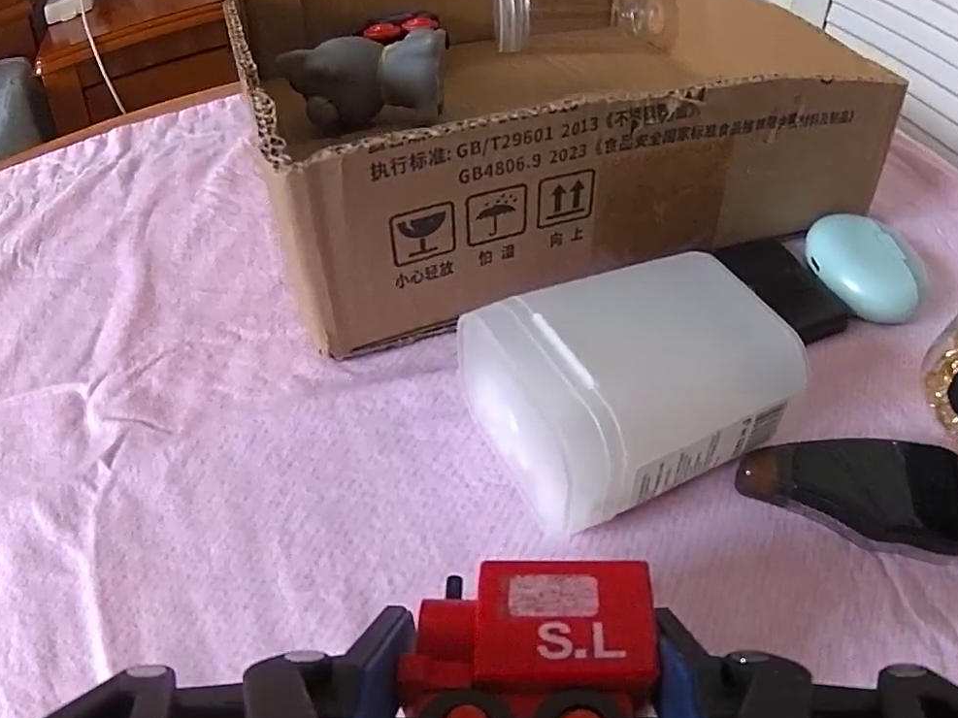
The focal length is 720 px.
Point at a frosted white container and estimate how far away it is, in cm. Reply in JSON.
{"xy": [621, 384], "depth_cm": 17.4}
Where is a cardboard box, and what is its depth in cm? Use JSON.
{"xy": [599, 152], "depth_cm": 21.0}
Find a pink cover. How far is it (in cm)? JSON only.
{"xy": [136, 468], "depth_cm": 20.0}
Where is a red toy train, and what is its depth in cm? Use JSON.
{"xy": [524, 687], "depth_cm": 11.7}
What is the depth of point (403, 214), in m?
0.198
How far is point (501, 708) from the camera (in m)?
0.112
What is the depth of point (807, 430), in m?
0.222
